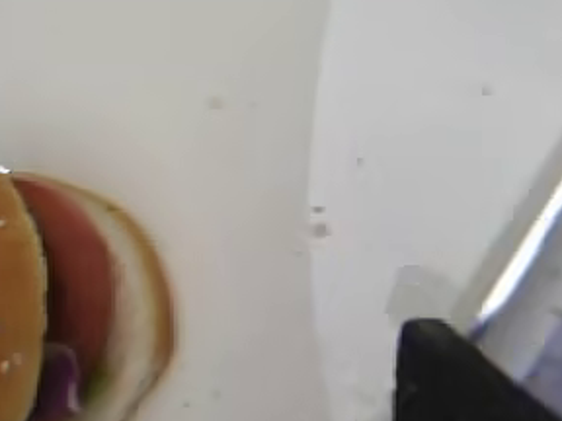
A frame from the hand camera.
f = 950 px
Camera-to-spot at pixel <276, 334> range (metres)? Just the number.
0.240
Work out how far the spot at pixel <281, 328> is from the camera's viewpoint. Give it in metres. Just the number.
0.240
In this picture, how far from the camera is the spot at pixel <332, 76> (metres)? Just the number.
0.237
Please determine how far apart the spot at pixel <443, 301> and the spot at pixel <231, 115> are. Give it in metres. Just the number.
0.070
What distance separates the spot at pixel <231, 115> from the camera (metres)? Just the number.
0.246
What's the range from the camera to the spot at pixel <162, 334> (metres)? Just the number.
0.245
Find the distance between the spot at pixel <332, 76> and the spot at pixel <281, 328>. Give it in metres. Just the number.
0.063
